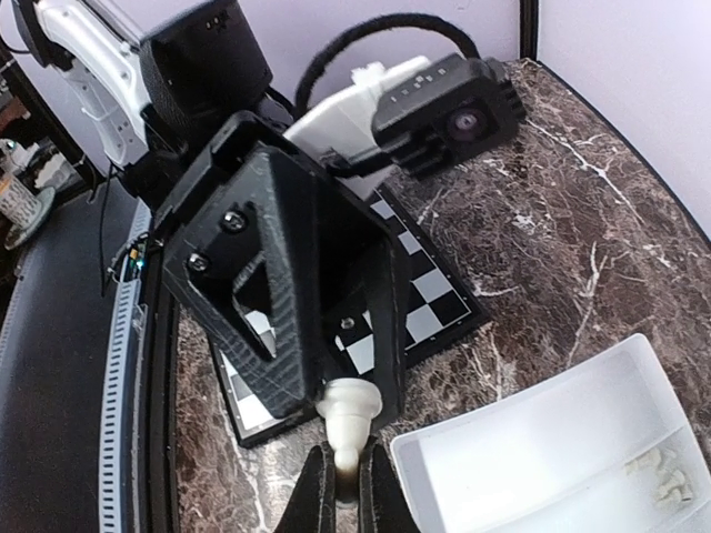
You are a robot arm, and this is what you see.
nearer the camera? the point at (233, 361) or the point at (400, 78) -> point at (233, 361)
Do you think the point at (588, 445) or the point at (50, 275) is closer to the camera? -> point at (588, 445)
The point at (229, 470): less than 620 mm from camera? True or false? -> true
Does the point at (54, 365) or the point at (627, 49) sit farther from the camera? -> point at (54, 365)
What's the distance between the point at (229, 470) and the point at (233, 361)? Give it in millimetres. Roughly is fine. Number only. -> 311
